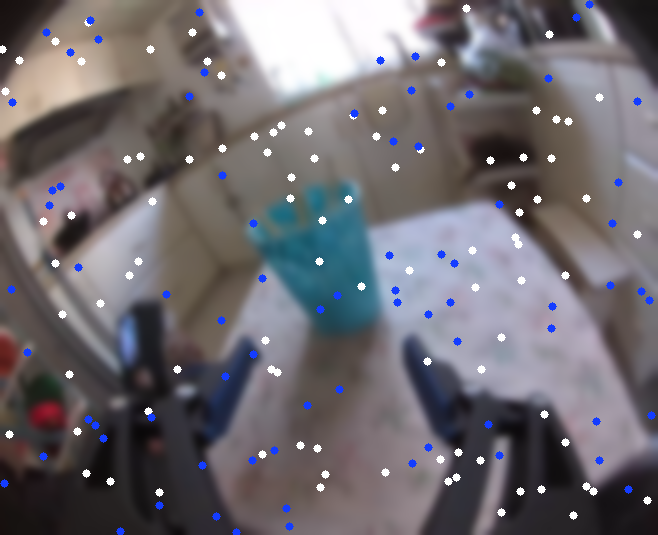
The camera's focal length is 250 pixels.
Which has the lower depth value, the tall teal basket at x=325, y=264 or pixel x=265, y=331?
The tall teal basket at x=325, y=264
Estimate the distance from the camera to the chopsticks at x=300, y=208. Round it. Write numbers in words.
Thirteen inches
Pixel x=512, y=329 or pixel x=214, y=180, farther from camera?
Pixel x=214, y=180
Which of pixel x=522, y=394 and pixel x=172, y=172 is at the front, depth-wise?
Pixel x=522, y=394
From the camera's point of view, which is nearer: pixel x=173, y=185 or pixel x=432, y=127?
Pixel x=432, y=127
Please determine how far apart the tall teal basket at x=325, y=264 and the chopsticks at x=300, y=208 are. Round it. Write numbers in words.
Four inches
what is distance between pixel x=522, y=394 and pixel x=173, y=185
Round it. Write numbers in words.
Sixty-eight inches
